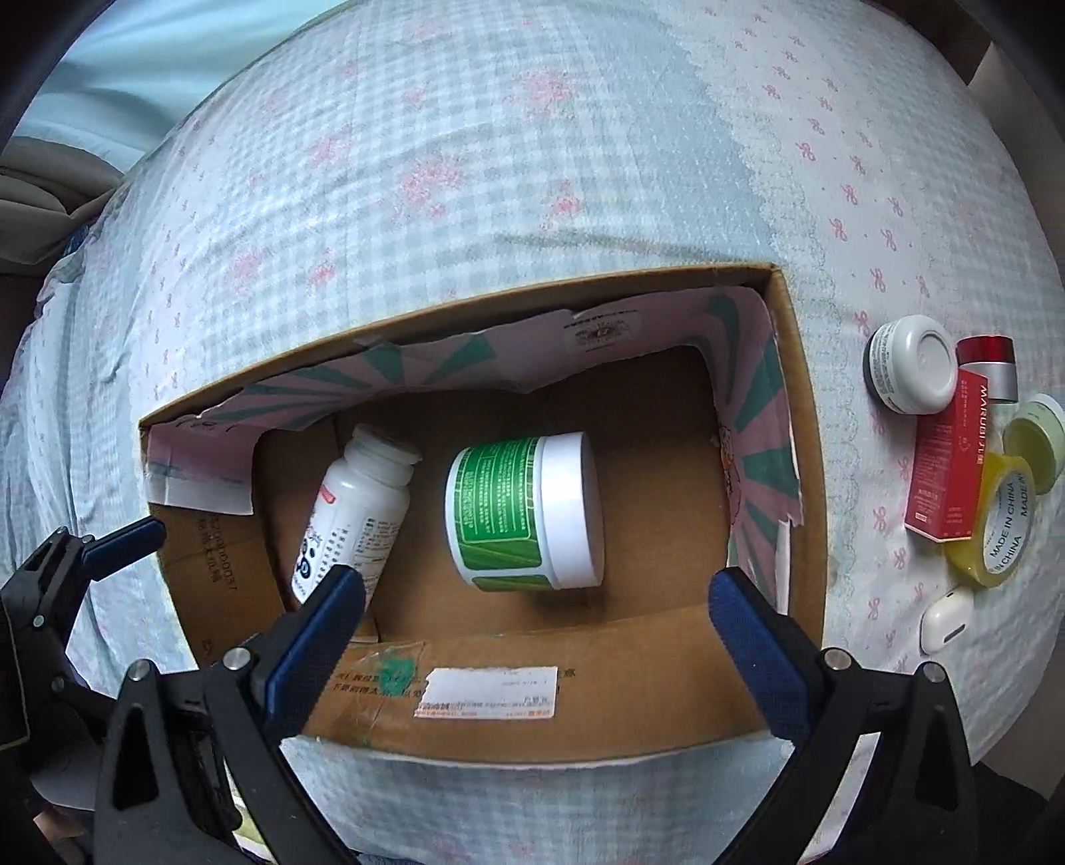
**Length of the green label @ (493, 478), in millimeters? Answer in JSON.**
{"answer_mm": 51}

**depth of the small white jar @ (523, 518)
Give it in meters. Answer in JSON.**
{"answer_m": 0.151}

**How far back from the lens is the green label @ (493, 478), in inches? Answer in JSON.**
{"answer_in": 6.2}

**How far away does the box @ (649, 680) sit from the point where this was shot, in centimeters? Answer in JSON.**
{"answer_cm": 15.4}

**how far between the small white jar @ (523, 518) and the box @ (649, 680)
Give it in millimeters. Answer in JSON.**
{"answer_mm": 92}

